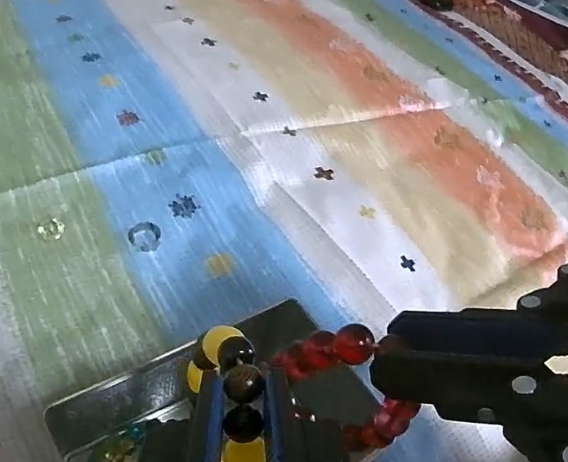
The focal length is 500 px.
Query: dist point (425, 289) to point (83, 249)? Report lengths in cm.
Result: 26.0
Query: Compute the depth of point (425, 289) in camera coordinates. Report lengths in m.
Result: 0.387
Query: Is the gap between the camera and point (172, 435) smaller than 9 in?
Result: yes
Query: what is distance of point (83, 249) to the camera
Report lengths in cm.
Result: 33.0
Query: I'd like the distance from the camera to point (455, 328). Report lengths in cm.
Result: 15.4
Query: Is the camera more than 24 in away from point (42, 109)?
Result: no
